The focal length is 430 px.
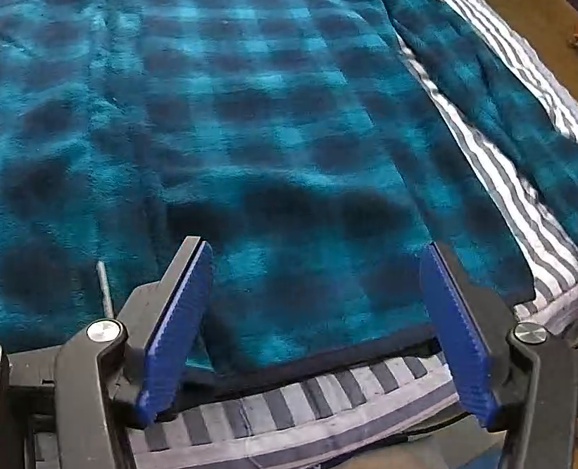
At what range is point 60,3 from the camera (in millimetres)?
282

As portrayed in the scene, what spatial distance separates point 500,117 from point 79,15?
1.311ft

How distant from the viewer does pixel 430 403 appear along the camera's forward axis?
240mm

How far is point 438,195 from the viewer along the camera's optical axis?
0.295 m

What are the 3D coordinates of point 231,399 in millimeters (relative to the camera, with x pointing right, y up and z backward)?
(-30, -87, -211)

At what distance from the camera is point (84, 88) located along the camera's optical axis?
0.808 ft

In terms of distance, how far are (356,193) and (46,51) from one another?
0.241 meters

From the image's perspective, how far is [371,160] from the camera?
0.963 feet

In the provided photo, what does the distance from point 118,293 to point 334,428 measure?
0.130 metres

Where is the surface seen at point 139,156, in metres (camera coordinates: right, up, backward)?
(-0.087, 0.042, -0.236)

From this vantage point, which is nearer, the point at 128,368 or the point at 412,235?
the point at 128,368

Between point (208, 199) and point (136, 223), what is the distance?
1.95 inches

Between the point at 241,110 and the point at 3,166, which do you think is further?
the point at 241,110

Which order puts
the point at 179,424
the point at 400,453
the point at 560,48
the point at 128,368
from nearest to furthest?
1. the point at 128,368
2. the point at 179,424
3. the point at 400,453
4. the point at 560,48

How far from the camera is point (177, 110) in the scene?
0.921 ft

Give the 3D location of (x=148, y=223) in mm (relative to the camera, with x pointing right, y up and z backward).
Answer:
(-73, 4, -217)

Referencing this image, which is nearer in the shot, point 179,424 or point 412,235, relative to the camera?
point 179,424

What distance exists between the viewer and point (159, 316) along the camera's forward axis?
3.45 inches

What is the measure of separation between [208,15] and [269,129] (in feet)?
0.479

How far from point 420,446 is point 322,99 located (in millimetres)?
369

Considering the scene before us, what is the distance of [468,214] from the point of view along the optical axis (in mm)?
292

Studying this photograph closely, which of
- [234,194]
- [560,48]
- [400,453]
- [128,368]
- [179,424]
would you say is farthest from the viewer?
[560,48]

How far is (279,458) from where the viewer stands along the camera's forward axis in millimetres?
205
